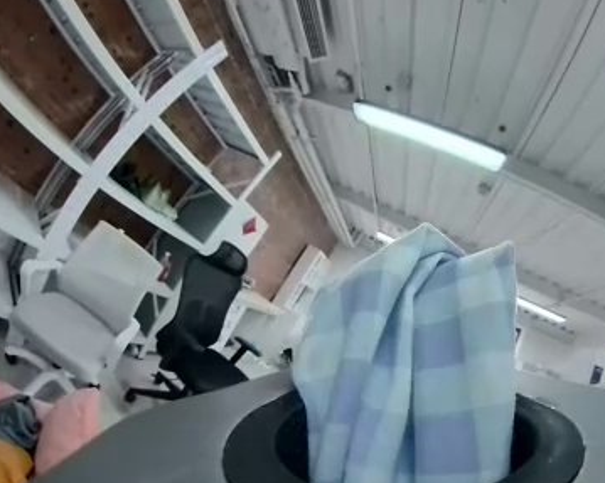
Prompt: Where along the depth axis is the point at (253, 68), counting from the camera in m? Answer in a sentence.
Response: From where the picture was taken, the point at (253, 68) is about 2.36 m away.

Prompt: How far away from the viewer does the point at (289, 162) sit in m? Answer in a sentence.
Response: The camera is separated from the point at (289, 162) by 3.57 m.

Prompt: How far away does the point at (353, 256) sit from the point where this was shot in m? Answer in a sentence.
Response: The scene depth at the point at (353, 256) is 5.95 m.

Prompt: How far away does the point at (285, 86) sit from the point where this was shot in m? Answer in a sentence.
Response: Looking through the camera, the point at (285, 86) is about 2.35 m away.

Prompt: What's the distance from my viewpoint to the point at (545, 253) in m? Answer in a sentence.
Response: In camera coordinates, the point at (545, 253) has a depth of 2.24 m.

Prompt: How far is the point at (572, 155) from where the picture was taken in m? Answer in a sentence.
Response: From the lens, the point at (572, 155) is about 1.16 m away.

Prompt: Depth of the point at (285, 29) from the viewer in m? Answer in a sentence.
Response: The point at (285, 29) sits 1.72 m from the camera.

